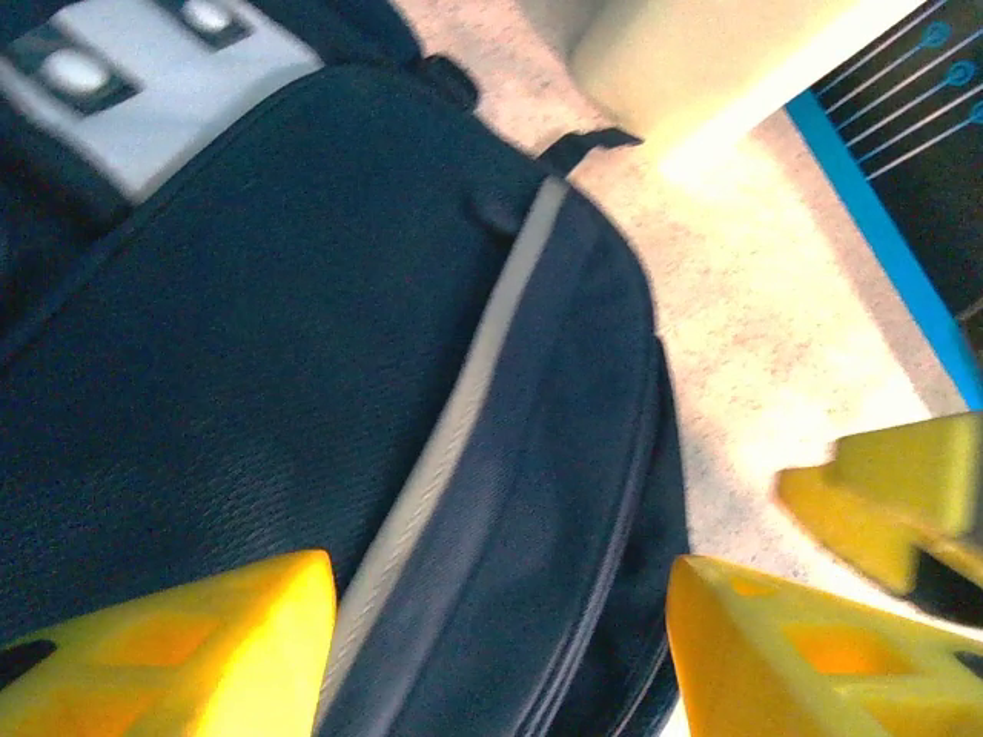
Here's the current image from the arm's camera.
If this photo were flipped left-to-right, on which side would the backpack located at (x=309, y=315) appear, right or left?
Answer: Right
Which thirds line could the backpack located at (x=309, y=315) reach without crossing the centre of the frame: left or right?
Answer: Left
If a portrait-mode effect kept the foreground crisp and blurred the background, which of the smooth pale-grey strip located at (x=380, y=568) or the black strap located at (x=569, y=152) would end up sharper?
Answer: The smooth pale-grey strip
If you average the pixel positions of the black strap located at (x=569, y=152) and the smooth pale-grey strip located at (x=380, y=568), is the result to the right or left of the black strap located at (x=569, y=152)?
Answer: Left
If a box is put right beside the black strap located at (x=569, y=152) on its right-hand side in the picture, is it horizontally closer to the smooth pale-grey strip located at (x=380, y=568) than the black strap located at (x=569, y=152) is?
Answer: No
